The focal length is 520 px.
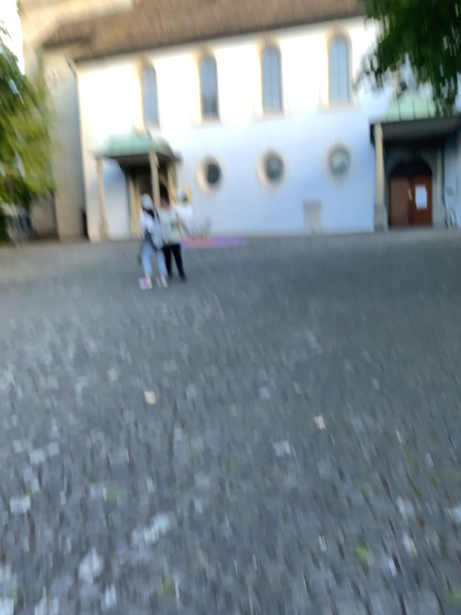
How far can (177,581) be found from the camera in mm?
1889

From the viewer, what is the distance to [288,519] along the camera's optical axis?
2.22 m

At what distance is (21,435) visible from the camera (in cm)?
340

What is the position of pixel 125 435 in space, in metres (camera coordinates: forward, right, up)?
(3.25, -0.66, -0.85)

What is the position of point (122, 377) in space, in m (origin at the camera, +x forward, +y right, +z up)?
(4.45, -0.92, -0.66)

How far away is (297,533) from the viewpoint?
2.11 meters

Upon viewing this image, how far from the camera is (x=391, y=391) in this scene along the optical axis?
3662mm

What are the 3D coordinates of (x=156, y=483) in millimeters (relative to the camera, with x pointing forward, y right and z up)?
(2619, -373, -925)

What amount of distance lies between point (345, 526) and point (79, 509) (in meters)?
1.22

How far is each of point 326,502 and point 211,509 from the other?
1.71 ft

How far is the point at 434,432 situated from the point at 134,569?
1826mm

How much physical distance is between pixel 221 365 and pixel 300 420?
143 cm

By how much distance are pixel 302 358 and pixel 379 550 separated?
2.73 m

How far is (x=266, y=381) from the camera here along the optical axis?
4090 mm

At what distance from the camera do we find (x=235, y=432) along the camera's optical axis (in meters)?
3.18

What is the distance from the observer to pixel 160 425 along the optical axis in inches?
133

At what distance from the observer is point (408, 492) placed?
2.34m
